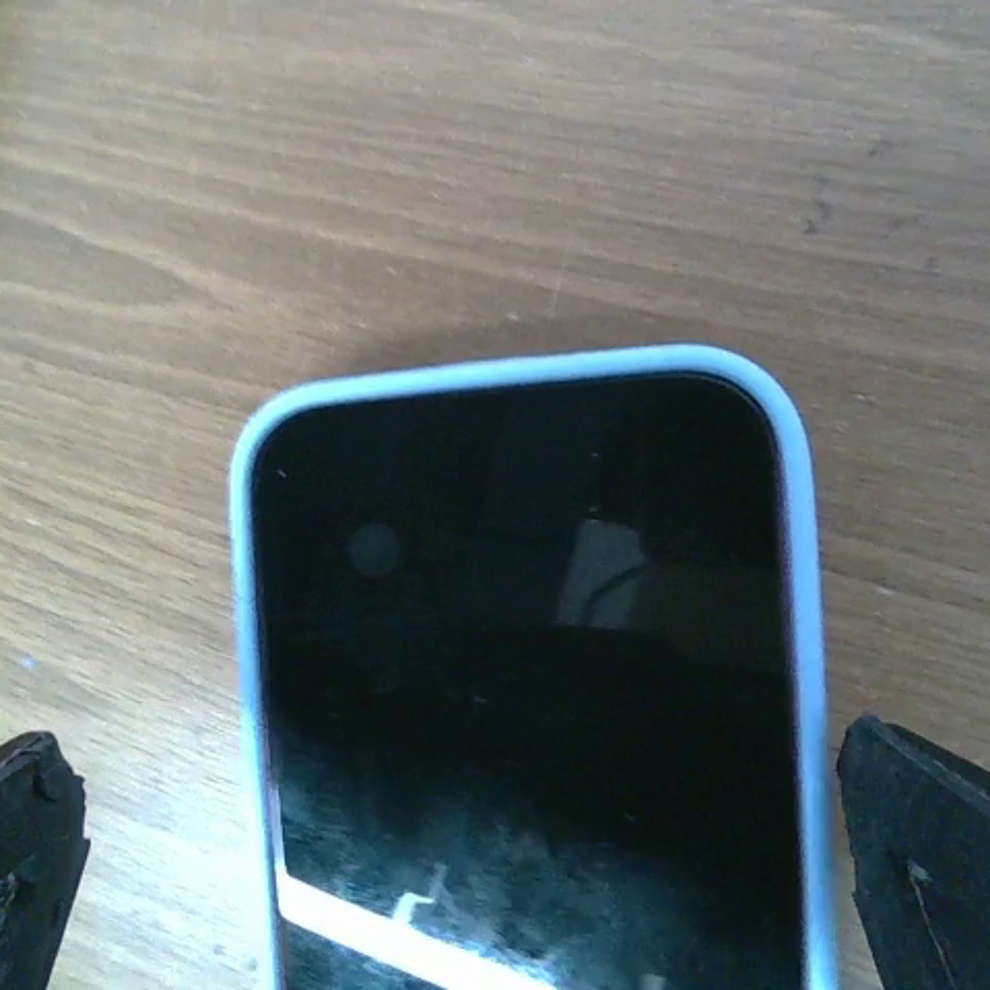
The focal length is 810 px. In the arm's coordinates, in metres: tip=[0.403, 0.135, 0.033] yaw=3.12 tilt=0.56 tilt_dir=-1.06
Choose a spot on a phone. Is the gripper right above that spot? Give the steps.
Phone: pixel (529, 576)
Where the gripper would land: (484, 751)
Error right in the image ~ 0.007 m
Error up in the image ~ 0.023 m
Image right, in the arm's axes = (cos(yaw), sin(yaw)) = (cos(3.12), sin(3.12)) = (-1.000, 0.022)
Image up, in the arm's axes = (-sin(yaw), cos(yaw)) = (-0.022, -1.000)
Move = error right * image right + error up * image up = 0.007 * (-1.000, 0.022) + 0.023 * (-0.022, -1.000) = (-0.008, -0.023) m
Goal = tip + move = (0.403, 0.135) + (-0.008, -0.023) = (0.395, 0.112) m
Length of the move = sqrt((-0.008)**2 + (-0.023)**2) = 0.024 m
Lined up (within 0.02 m)? 0.024 >= 0.02, so no
